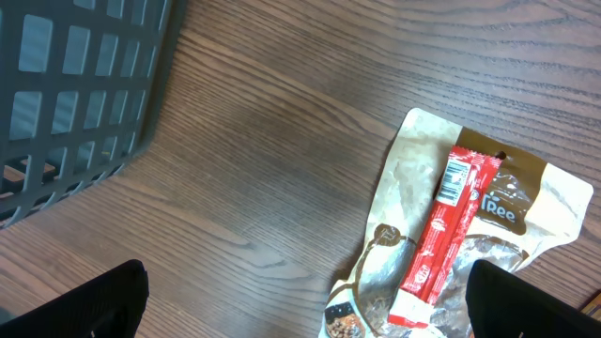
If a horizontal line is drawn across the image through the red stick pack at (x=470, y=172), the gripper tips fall below it.
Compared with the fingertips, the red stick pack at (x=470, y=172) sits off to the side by 12.1 centimeters to the right.
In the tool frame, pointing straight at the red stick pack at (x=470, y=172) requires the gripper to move down.
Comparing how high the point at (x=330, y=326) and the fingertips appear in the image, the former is lower.
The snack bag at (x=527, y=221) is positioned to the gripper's right.
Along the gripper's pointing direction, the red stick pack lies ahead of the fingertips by 12.3 centimeters.
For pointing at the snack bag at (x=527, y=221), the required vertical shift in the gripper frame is down.
